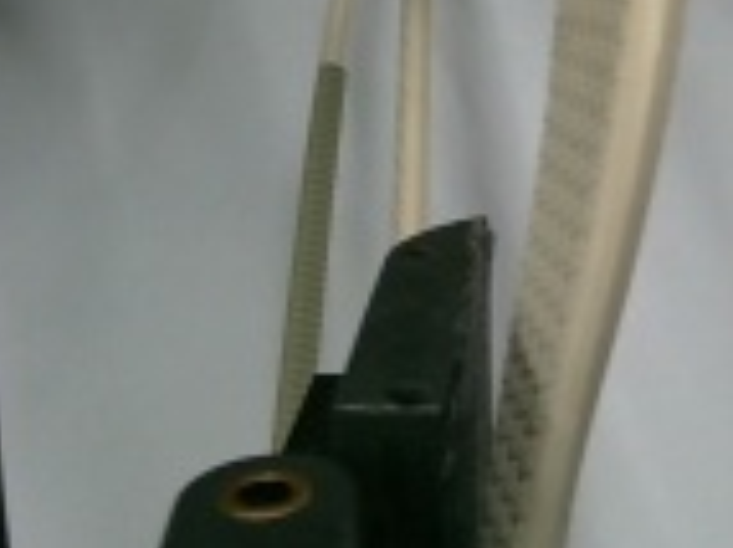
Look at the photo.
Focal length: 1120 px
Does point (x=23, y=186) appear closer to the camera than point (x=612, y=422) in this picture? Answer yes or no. no
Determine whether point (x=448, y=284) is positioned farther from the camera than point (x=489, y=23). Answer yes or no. no
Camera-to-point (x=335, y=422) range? 0.077 meters
